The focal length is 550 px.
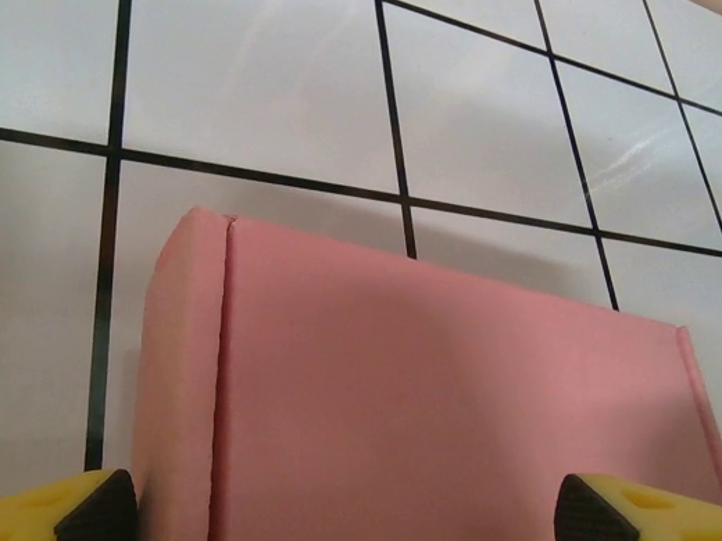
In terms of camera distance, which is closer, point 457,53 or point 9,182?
point 9,182

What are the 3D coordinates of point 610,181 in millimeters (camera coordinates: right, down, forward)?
(119, -43, 269)

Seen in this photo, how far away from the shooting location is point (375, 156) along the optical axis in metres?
0.207

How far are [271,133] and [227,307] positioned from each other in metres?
0.108

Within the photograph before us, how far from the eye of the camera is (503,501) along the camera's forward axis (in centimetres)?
10.9

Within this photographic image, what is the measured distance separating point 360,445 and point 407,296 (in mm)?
35

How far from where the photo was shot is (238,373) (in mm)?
91

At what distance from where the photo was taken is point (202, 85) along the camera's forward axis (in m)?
0.184

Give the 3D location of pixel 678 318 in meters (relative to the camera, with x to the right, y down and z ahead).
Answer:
(0.144, 0.022, 0.253)

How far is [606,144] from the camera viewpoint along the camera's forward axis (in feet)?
0.917

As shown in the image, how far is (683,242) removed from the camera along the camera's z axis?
0.279 metres

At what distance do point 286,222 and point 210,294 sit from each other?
3.41 inches

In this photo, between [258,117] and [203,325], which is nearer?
[203,325]

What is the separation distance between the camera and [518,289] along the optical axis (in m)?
0.139

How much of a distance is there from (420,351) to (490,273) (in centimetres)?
10.4

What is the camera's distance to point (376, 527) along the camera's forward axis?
0.093 metres

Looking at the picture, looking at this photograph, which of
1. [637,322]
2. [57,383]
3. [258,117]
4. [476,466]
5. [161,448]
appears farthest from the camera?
[258,117]

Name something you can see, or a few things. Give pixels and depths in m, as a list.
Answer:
- pink paper box (454, 421): 0.112 m
